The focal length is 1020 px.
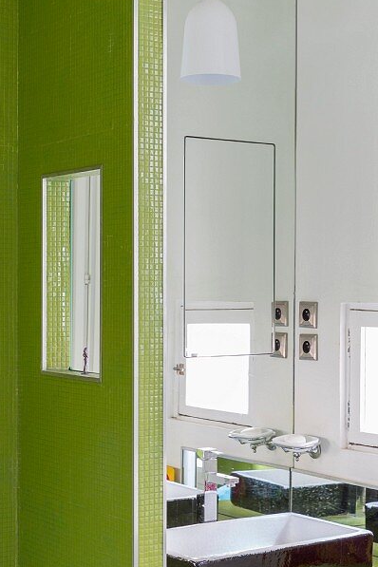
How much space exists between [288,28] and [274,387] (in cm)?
122

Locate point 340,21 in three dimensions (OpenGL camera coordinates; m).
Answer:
(0.50, 0.86, -3.35)

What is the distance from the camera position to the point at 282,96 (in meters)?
3.45

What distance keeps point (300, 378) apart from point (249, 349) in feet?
0.83

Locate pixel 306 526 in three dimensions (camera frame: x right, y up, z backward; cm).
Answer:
(39, -80, -335)

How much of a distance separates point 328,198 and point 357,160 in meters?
0.17

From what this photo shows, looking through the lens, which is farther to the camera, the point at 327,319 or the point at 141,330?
the point at 327,319

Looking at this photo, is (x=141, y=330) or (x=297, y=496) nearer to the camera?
(x=141, y=330)

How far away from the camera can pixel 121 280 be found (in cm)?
262

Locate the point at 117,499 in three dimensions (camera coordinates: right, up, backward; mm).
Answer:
(-183, -552, -2620)

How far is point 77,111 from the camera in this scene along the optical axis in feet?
9.14

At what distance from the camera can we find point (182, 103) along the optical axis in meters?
3.10

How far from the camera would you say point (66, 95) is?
9.28 feet

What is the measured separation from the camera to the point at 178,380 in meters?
3.09

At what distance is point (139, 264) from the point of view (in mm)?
2578

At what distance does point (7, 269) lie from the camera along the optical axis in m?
3.04

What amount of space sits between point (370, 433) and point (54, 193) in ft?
4.09

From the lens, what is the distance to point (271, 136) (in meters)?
3.40

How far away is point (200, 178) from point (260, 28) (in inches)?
23.0

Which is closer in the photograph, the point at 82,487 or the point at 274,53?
the point at 82,487

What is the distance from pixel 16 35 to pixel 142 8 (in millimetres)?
625
